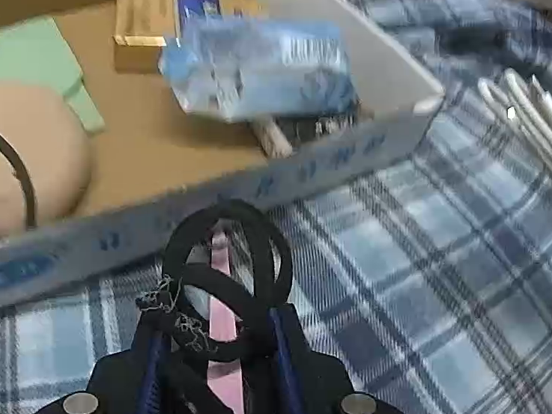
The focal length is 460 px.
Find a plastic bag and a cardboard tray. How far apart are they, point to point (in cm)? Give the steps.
Plastic bag: pixel (228, 69), depth ~ 18.1 cm
Cardboard tray: pixel (162, 164), depth ~ 19.4 cm
Offset across the image ~ 4.6 cm
Depth offset = 19.4 - 18.1 = 1.3 cm
Distance = sqrt(offset across the image**2 + depth offset**2) = sqrt(4.6**2 + 1.3**2) = 4.8 cm
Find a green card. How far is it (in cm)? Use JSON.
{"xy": [29, 52], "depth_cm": 21.8}
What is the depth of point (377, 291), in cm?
16.7
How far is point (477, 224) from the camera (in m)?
0.20
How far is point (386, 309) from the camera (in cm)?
16.3
